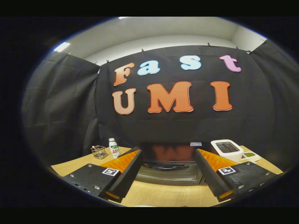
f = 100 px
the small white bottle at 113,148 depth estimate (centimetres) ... 54
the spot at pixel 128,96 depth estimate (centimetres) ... 90
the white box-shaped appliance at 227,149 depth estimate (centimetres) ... 29
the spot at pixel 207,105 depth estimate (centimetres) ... 65
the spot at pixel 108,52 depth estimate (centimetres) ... 156
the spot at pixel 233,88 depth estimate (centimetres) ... 57
